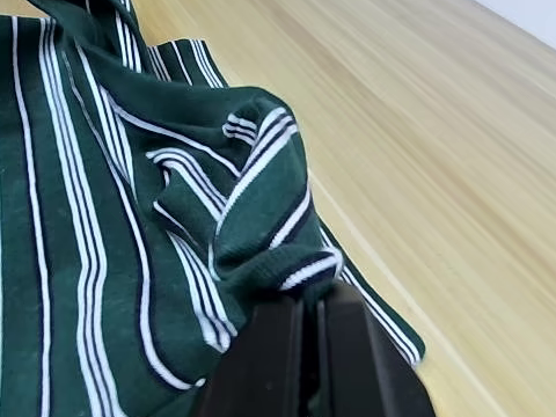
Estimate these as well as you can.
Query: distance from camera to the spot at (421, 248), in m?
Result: 0.218
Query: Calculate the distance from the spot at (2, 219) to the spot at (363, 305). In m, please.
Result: 0.176
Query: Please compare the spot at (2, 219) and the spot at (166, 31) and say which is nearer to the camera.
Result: spot at (2, 219)
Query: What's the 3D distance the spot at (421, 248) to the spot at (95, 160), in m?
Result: 0.196
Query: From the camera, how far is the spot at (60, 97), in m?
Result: 0.234
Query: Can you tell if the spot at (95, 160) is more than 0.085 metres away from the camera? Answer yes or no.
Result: Yes
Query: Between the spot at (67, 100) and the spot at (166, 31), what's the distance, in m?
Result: 0.158
